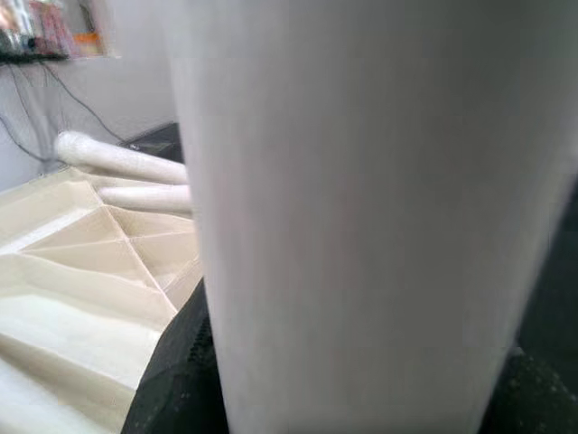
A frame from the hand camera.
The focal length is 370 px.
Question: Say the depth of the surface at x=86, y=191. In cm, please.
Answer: 36.0 cm

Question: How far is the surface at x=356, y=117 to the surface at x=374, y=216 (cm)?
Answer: 1.2 cm

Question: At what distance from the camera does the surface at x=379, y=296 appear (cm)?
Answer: 4.8 cm

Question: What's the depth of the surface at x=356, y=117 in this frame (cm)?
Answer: 3.9 cm

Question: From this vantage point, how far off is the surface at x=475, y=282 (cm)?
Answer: 4.9 cm

